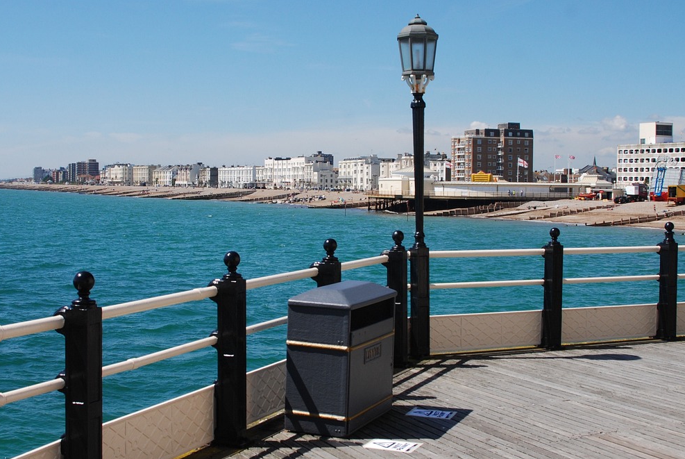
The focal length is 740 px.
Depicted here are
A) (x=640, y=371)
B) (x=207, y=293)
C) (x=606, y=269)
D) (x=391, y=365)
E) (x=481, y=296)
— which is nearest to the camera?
(x=207, y=293)

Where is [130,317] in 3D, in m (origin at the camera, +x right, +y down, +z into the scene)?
(-7.86, 3.26, 27.15)

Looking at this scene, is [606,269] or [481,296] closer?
[481,296]

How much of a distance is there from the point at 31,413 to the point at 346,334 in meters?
12.0

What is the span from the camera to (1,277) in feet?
129

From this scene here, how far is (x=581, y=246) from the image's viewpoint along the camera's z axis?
64.8 meters

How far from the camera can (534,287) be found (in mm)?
38628

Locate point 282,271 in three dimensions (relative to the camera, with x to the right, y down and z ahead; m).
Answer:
(-3.51, 2.44, 43.17)

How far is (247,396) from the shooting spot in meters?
5.93

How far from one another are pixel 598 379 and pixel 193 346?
434 cm

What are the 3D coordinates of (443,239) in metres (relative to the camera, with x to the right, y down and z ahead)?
(9.52, 0.97, 70.08)

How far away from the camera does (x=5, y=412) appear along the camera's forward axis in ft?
49.9

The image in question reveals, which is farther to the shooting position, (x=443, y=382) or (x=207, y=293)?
(x=443, y=382)

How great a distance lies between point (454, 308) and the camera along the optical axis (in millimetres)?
27433

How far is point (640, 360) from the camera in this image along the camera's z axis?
27.7ft

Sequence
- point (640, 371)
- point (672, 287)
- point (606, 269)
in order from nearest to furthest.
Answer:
1. point (640, 371)
2. point (672, 287)
3. point (606, 269)

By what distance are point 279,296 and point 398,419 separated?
954 inches

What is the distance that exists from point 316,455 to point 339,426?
15.2 inches

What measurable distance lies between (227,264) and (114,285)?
108 ft

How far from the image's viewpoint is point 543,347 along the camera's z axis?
8987mm

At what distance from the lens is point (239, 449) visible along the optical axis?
18.0 feet

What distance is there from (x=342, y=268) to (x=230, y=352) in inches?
81.5

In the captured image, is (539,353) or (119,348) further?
(119,348)
